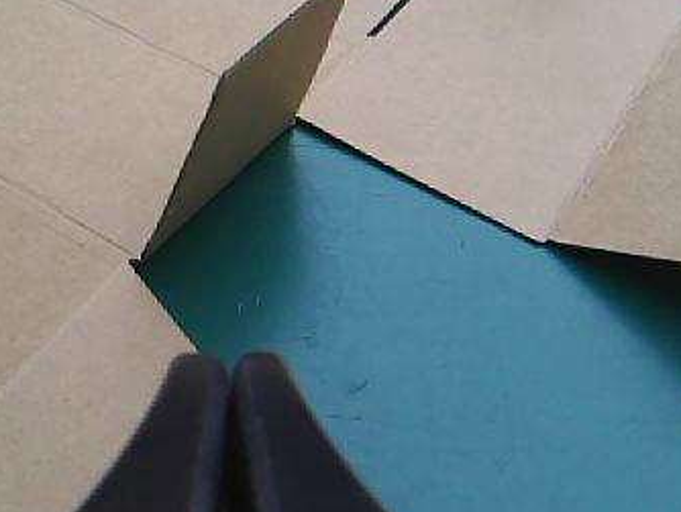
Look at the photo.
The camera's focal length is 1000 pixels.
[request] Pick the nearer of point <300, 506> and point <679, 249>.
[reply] point <300, 506>
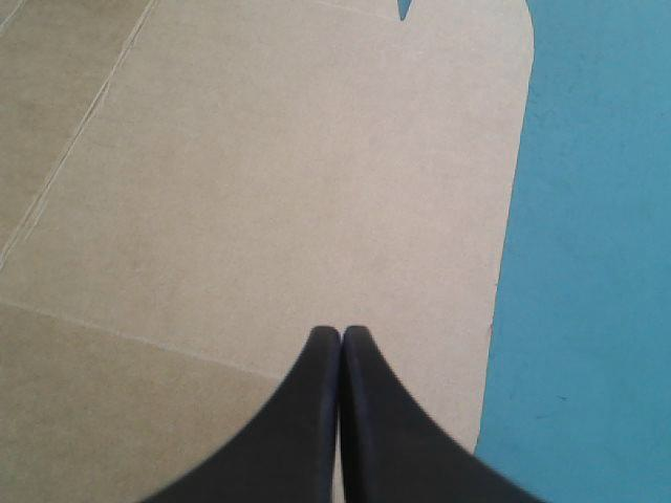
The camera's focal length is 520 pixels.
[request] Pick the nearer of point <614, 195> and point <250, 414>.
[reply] point <250, 414>
